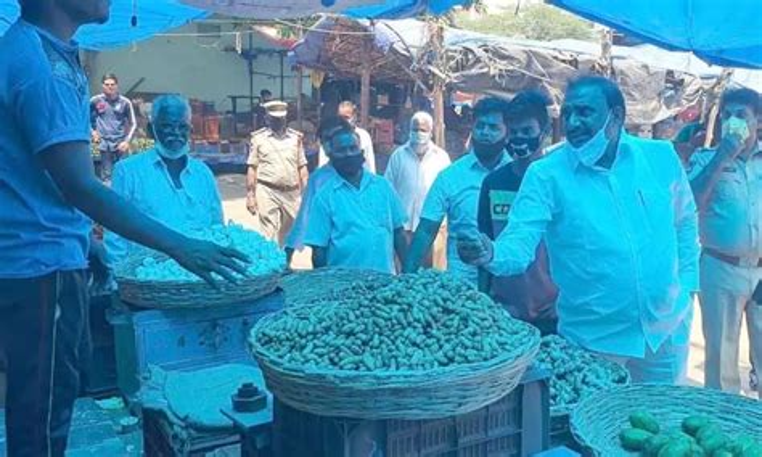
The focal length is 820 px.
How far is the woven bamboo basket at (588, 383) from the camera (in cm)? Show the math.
Edges: (549, 409), (626, 370)
Physical size ≈ 27.0 cm
Size in pixels = √((626 − 549)² + (409 − 370)²) = 86 px
Distance = focal length × physical size ÷ size in pixels = 820 × 27.0 ÷ 86 = 257.4 cm
